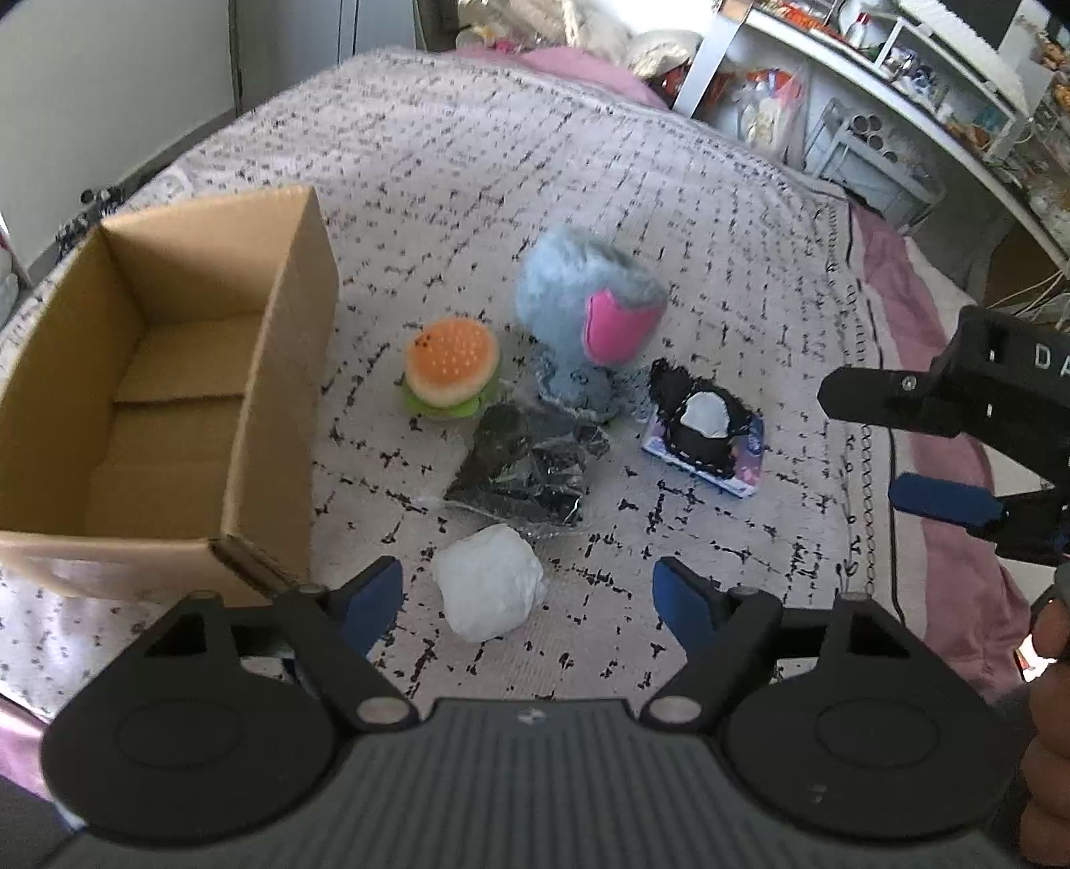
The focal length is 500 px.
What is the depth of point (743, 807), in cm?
4.0
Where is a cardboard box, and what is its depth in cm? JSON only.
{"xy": [158, 402], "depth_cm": 23.4}
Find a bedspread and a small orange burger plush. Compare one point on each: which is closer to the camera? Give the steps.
Bedspread: at (440, 164), depth ~ 40.2 cm
Small orange burger plush: at (451, 363), depth ~ 24.3 cm
Depths: 24.3 < 40.2
Closer to the camera: small orange burger plush
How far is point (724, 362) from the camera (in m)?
0.32
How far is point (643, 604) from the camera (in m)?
0.23
